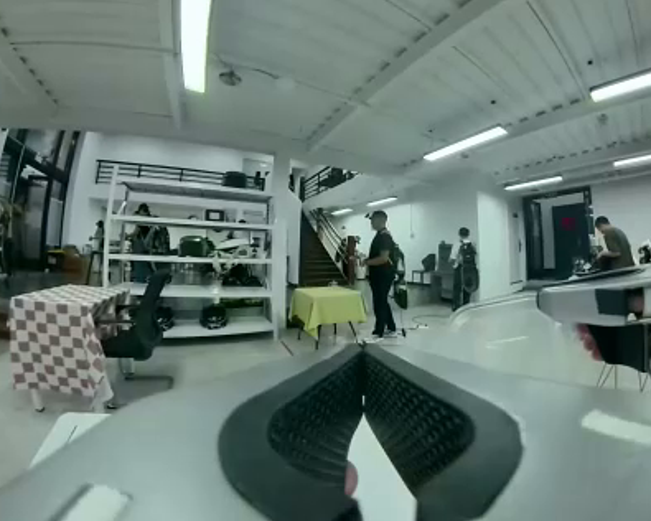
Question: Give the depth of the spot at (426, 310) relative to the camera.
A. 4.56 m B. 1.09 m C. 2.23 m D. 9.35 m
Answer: A.

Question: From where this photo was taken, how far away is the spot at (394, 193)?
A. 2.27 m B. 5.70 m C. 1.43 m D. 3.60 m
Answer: B.

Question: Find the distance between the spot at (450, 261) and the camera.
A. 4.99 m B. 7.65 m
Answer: A.

